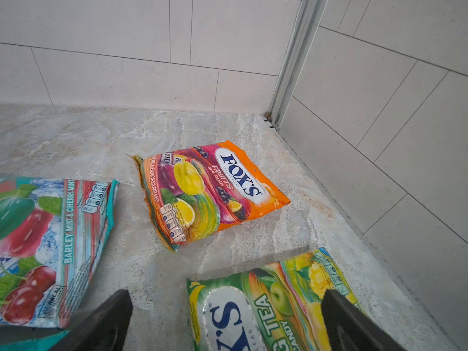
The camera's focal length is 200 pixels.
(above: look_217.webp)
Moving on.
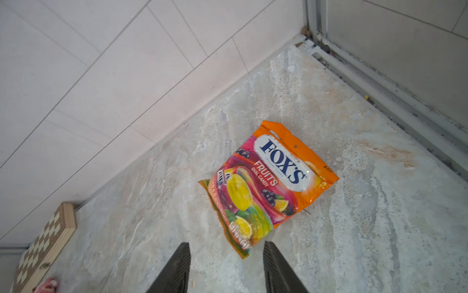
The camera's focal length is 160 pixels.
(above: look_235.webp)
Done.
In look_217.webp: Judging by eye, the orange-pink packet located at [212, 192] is 21 centimeters from the camera.
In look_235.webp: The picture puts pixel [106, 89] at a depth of 34 centimeters.
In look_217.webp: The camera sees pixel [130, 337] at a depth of 13 centimeters.
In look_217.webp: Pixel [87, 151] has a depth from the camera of 26 centimeters.
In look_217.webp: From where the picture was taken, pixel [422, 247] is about 26 centimeters away.
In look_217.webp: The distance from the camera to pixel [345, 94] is 36 centimeters.
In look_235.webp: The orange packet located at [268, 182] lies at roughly 23 centimeters from the camera.
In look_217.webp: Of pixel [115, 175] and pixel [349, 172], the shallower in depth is pixel [115, 175].
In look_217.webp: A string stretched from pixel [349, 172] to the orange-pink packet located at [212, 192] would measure 26 centimeters.
